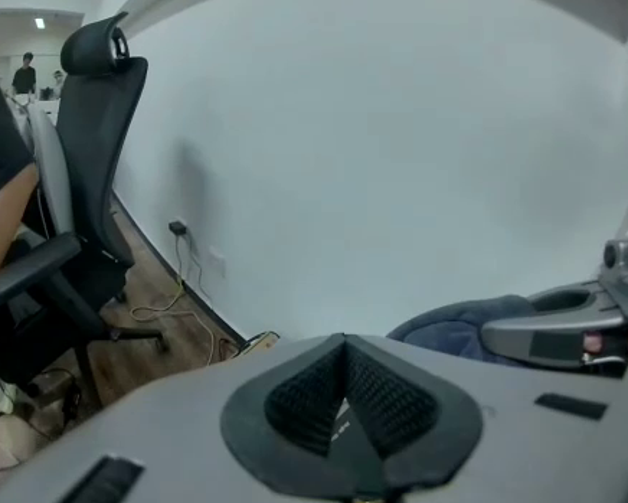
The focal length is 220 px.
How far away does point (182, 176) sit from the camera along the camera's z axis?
0.81 metres

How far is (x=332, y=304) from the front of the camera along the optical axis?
1.918 feet

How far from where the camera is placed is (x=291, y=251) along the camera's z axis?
1.966 ft

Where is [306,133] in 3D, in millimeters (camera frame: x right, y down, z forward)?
(-24, -273, 462)

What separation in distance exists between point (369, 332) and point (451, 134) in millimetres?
496

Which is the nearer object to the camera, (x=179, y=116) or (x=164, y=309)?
(x=179, y=116)

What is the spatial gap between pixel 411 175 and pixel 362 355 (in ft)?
1.23

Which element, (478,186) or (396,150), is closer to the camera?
(478,186)

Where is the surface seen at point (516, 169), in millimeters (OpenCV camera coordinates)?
(344, -135, 261)

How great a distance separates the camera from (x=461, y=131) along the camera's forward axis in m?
0.29

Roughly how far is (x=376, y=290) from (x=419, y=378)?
17.58 inches

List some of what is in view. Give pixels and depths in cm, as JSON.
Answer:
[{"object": "cloth", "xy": [457, 323], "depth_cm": 14.9}]

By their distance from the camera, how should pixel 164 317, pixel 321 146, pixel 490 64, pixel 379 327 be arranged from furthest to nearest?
pixel 164 317 > pixel 379 327 > pixel 321 146 > pixel 490 64

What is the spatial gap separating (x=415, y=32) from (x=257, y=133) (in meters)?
0.45

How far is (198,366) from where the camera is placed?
0.82 m

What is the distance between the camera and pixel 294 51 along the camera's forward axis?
0.40 m

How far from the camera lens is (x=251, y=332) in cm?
85.8

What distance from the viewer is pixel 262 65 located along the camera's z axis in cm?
46.0
